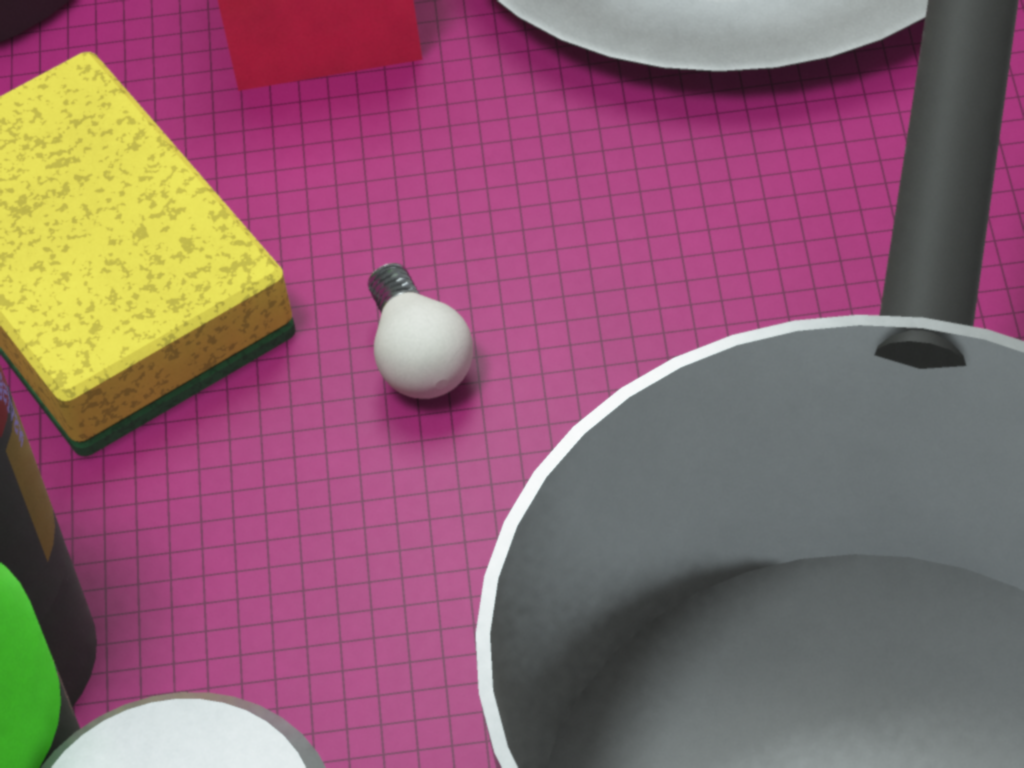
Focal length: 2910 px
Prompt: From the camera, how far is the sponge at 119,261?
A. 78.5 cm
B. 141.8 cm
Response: A

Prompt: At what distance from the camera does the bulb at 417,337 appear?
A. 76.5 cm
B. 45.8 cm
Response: A

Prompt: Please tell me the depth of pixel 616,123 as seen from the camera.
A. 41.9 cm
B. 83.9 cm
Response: B

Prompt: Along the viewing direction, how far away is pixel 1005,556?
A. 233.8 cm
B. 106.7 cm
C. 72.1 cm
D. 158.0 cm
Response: C

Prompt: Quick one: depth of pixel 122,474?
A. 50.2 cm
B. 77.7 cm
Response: B

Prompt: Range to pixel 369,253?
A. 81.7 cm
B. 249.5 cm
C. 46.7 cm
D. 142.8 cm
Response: A

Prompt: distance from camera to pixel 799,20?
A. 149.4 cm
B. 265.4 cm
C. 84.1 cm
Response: C

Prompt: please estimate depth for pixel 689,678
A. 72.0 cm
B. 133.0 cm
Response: A

